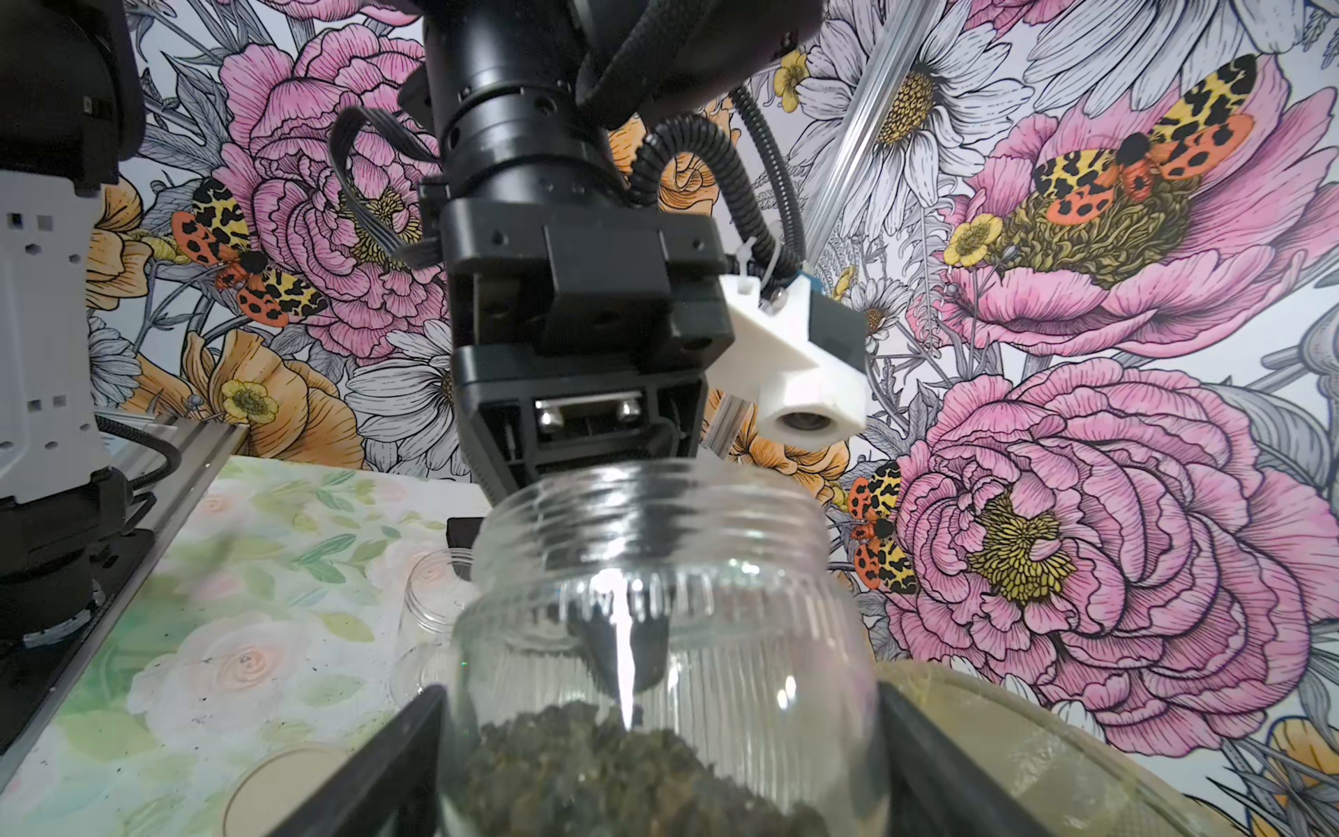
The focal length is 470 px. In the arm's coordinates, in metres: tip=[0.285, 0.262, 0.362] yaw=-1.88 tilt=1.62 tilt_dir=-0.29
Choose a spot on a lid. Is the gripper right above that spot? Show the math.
Lid: at (1085, 792)
Going straight down, the gripper lands: below the image
Error right in the image ≈ 0.295 m
Error up in the image ≈ 0.105 m
Image right, in the arm's axes = (cos(yaw), sin(yaw)) = (cos(-1.88), sin(-1.88)) = (-0.304, -0.953)
Image up, in the arm's axes = (-sin(yaw), cos(yaw)) = (0.953, -0.304)
Move = error right × image right + error up × image up = 0.295 × (-0.304, -0.953) + 0.105 × (0.953, -0.304) = (0.010, -0.313) m
Goal = tip + move = (0.285, 0.262) + (0.010, -0.313) = (0.295, -0.051) m
Distance to move = √(0.010² + (-0.313)²) = 0.313 m
Lined up (within 0.02 m)? 0.313 ≥ 0.02, so no
